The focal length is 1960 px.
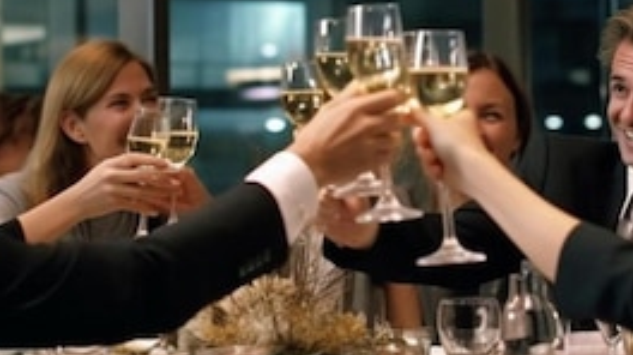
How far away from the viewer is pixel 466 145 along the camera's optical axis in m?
2.52

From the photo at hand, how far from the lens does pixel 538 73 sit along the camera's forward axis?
22.0ft

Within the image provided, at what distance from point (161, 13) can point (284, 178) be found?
2817mm

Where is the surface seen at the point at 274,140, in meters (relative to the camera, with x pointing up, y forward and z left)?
(0.12, 6.32, 0.13)

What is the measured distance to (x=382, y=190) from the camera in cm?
276

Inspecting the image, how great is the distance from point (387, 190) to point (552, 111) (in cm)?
410

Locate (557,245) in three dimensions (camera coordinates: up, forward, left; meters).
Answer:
(-0.08, 2.40, -0.30)

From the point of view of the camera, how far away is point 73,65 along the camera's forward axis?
15.7 feet

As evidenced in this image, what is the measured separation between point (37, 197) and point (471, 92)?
3.73 ft

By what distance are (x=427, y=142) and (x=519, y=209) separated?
0.62 feet

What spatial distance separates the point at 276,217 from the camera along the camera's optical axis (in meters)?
2.66

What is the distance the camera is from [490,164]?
2.49 meters

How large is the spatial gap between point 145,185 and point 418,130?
0.93 metres

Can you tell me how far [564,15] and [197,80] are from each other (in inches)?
56.2

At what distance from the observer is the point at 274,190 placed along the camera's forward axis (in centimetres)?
267

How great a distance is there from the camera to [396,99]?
2.68m

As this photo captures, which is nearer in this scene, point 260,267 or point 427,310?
point 260,267

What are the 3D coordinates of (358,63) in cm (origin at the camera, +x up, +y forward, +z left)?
(15, 264, -6)

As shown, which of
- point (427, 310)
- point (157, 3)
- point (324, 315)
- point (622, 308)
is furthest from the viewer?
point (157, 3)

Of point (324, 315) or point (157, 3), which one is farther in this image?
point (157, 3)

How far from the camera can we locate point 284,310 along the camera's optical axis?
10.4 ft

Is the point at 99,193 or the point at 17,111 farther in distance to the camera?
the point at 17,111

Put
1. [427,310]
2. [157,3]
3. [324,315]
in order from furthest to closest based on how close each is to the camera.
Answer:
[157,3], [427,310], [324,315]
